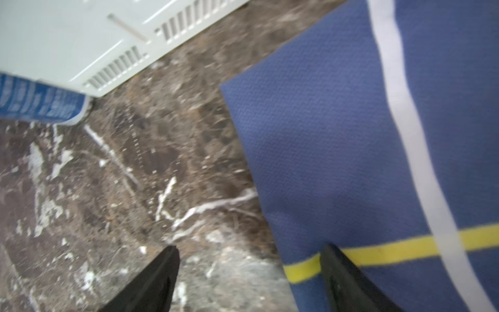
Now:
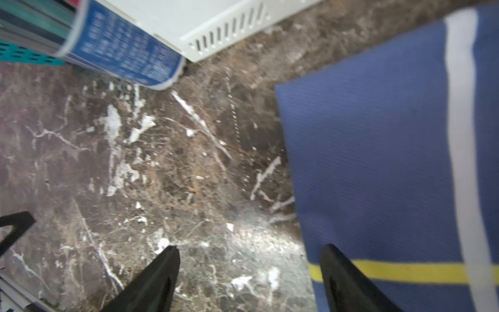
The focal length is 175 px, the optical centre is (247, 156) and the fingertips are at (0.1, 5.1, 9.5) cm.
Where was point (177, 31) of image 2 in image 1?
[62, 75]
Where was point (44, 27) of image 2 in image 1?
out of view
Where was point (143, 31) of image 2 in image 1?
[27, 78]
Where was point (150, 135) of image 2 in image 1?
[69, 169]
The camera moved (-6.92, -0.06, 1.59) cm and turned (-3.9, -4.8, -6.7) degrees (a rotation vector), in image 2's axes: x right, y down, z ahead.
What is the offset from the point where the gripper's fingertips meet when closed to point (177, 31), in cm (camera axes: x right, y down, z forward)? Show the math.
Same point in image 1: (62, 75)
Lens distortion: small
Corrected for the turn = (62, 75) rotated by (3.9, 4.8, 6.7) degrees = (95, 47)
Parallax in x = 95 - 177 = -82 px
Pixels from centre = 95 - 247 = -152 px
Depth = (focal length * move right - pixels from centre * move ahead) / parallax = (175 * (-6.92) - (-152) * 1.59) / (-82) = (-1211 - (-241.68)) / (-82) = -969.32 / (-82) = 11.8 cm
Right of the camera ~ -4.7 cm
Down from the camera ~ -7.9 cm
Offset = (right, down, depth) - fingertips = (-4.7, -7.9, 11.8) - (0.1, 5.1, 9.5) = (-4.8, -13.0, 2.3) cm
Between the fingers? no
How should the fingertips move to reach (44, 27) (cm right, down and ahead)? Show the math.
Same point in image 1: out of view, so can't triangulate
Depth by eye ~ 8.8 cm
Right of the camera ~ -10.2 cm
Down from the camera ~ -6.0 cm
Offset = (right, down, depth) - fingertips = (-10.2, -6.0, 8.8) - (0.1, 5.1, 9.5) = (-10.3, -11.1, -0.7) cm
Between the fingers? no
